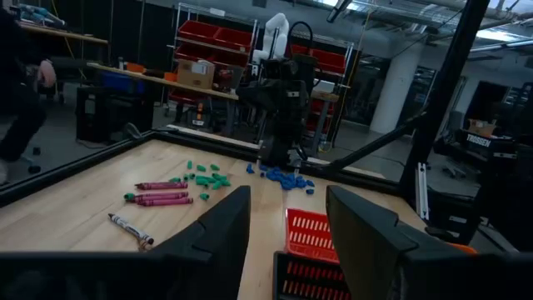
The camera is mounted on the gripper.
Figure out the three-component gripper-frame offset to the black basket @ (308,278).

Right 37 mm; down 196 mm; forward 154 mm.

What forward advance puts the fingertips level with the purple crayon @ (132,198)?

Roughly 297 mm.

Compared with the jaws, is the purple crayon @ (132,198) on the left or the right?

Left.

